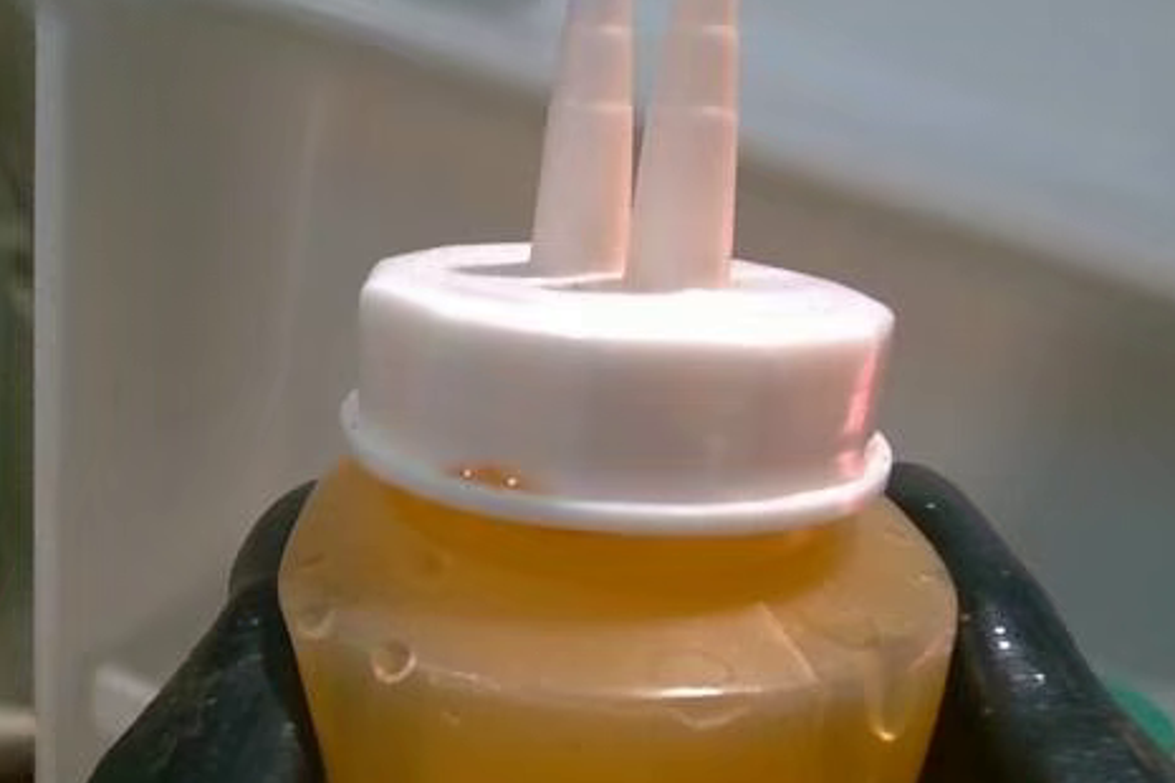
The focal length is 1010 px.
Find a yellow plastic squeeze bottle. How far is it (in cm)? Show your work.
Position in the image: (622, 622)
Endpoints: (280, 585), (883, 483)
Apparent span = √((883 − 280)² + (585 − 483)²) = 612 px
Real span ≈ 3.9 cm
Depth = focal length × real span ÷ apparent span = 1010 × 3.9 ÷ 612 = 6.4 cm
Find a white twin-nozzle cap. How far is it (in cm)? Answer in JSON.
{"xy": [610, 375], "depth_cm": 5.6}
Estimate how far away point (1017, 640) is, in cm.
6.5
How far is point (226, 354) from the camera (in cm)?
32.5
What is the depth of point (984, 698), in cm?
6.2
